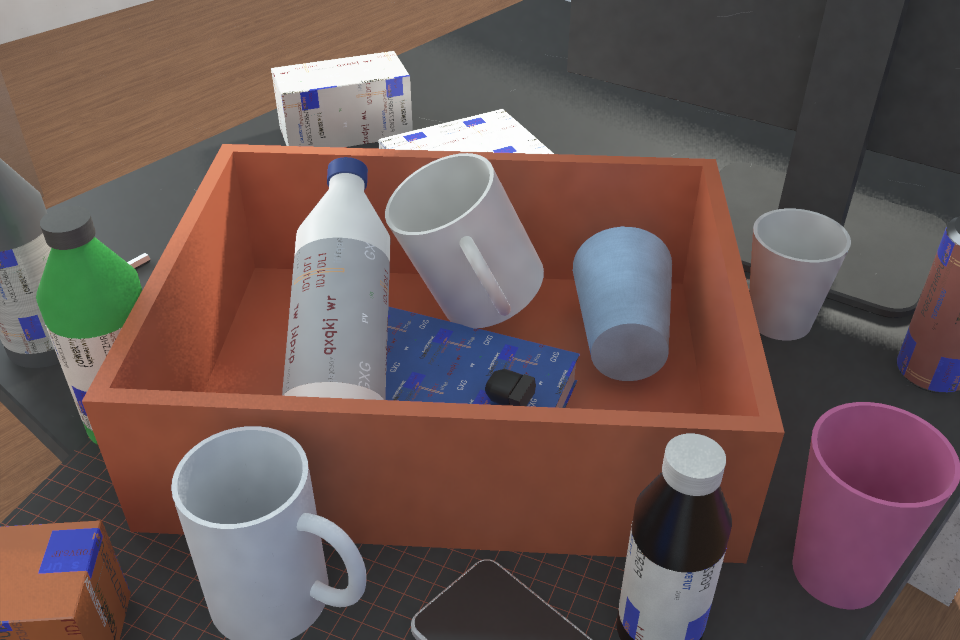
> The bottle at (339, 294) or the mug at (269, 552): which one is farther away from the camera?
bottle
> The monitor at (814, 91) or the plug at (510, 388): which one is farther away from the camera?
monitor
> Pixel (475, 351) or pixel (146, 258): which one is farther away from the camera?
pixel (146, 258)
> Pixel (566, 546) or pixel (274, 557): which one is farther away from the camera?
pixel (566, 546)
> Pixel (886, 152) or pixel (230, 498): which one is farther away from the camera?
pixel (886, 152)
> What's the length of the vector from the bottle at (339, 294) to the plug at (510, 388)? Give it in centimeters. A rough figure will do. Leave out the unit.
13
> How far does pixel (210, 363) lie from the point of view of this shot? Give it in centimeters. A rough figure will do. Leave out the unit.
74
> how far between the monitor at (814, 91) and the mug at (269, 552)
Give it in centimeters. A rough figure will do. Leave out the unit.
56
